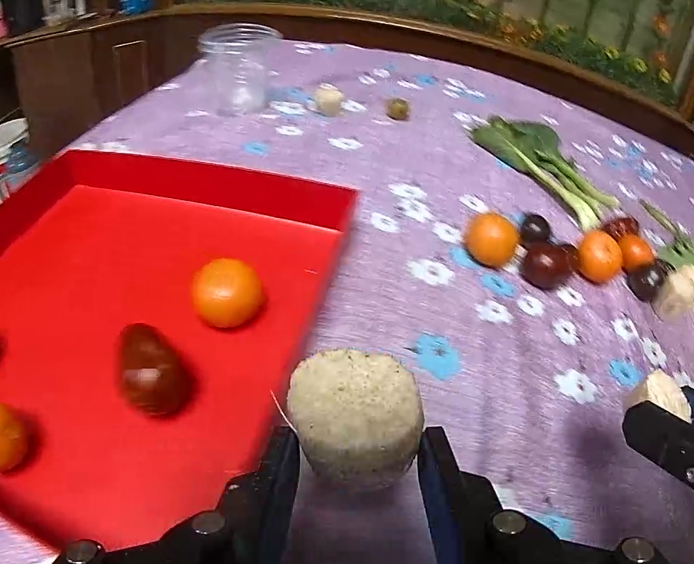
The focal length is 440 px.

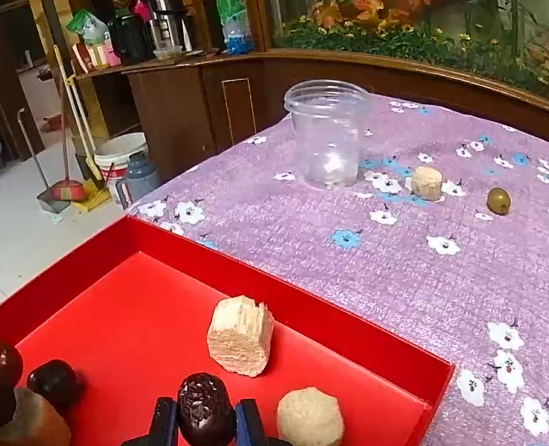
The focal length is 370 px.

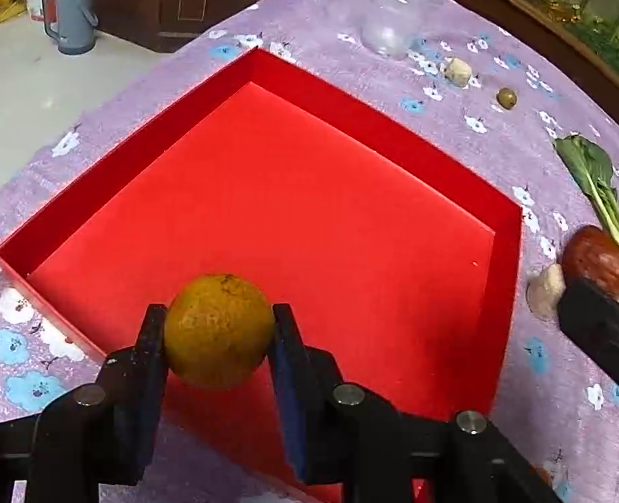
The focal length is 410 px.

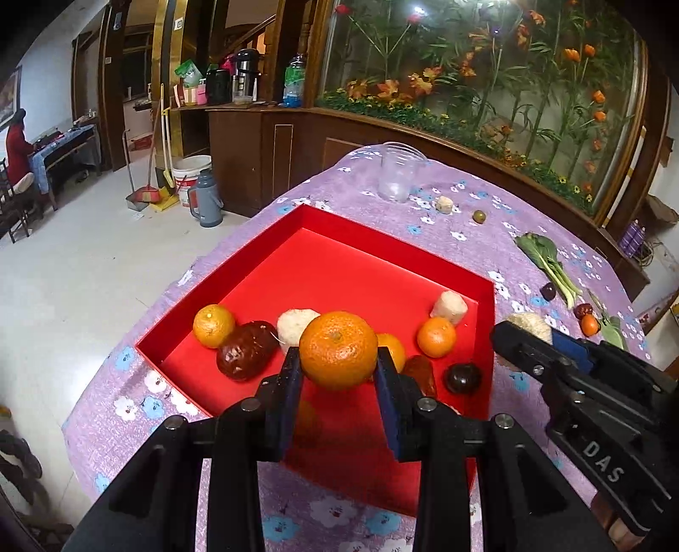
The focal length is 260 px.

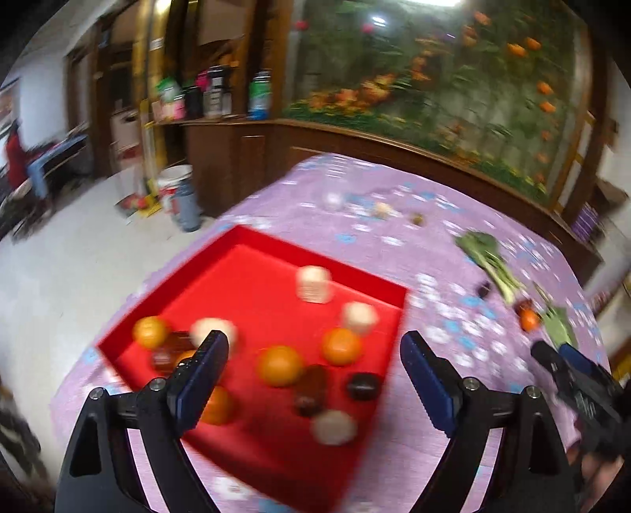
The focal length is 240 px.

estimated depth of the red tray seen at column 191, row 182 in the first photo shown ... 28 cm
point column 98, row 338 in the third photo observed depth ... 17 cm
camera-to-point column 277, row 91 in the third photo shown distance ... 30 cm
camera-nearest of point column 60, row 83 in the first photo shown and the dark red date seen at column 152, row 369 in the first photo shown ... the dark red date seen at column 152, row 369 in the first photo shown
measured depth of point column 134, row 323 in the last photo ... 19 cm
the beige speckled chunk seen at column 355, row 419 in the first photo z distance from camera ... 10 cm
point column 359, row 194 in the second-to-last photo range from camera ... 40 cm
